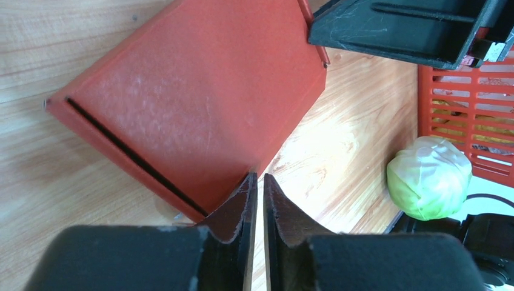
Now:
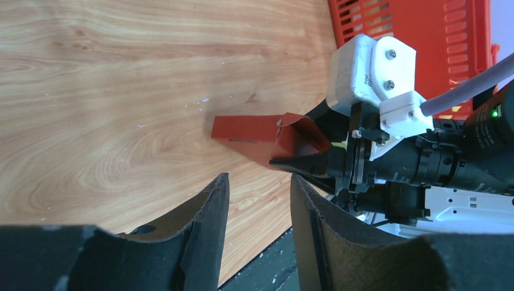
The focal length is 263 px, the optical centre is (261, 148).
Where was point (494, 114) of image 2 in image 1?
moved
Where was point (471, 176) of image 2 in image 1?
moved
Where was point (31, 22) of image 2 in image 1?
out of view
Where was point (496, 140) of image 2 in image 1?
moved
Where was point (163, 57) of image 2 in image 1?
[61, 173]
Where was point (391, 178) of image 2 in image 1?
moved
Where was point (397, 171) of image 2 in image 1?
moved
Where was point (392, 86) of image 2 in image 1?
out of view
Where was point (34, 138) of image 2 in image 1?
out of view
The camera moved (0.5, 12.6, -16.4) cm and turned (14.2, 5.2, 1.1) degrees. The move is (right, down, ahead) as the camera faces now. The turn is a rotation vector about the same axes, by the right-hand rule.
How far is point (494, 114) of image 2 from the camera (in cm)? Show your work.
In image 1: it moved, so can't triangulate
Depth by eye ≈ 14.5 cm
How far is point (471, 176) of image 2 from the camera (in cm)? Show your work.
In image 1: it moved, so can't triangulate
Depth by eye ≈ 18.6 cm
